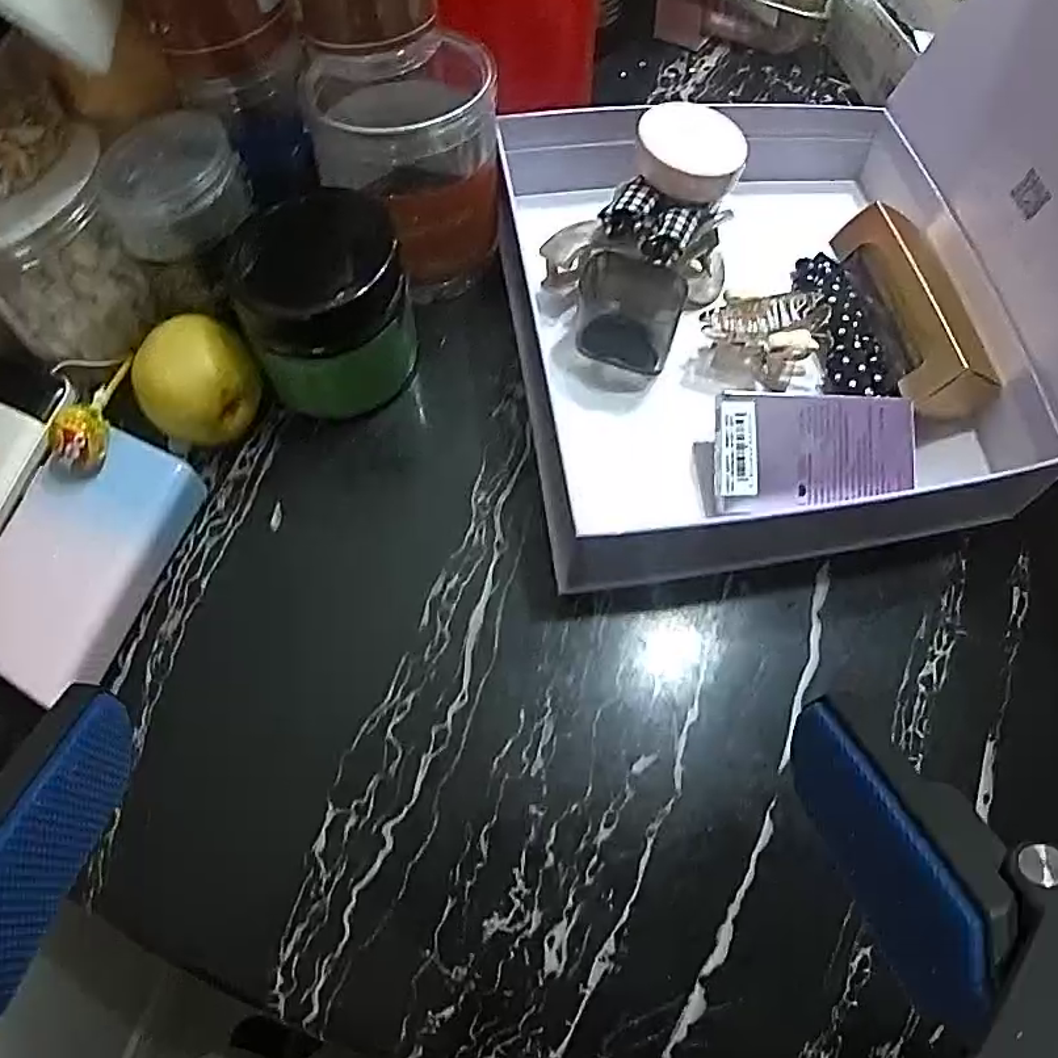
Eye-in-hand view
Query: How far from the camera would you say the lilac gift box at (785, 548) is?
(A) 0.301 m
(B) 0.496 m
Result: A
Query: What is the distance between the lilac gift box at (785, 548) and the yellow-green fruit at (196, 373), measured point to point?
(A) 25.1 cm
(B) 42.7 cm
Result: A
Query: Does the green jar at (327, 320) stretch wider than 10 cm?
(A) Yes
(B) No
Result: B
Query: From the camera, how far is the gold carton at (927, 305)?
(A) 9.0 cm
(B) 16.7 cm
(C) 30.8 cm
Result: C
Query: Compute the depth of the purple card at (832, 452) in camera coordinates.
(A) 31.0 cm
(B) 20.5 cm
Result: A
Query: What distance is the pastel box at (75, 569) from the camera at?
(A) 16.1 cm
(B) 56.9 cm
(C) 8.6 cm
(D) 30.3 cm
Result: D
